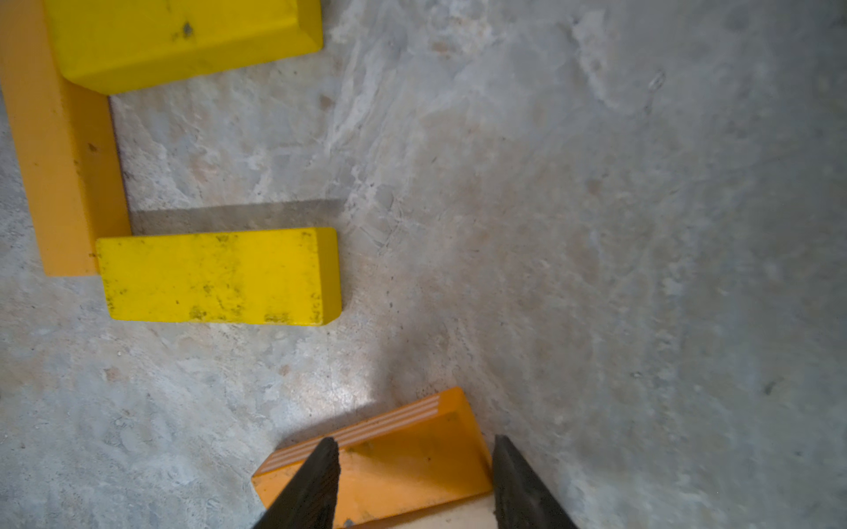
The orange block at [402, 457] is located 0.6 cm from the end effector's fingertips.
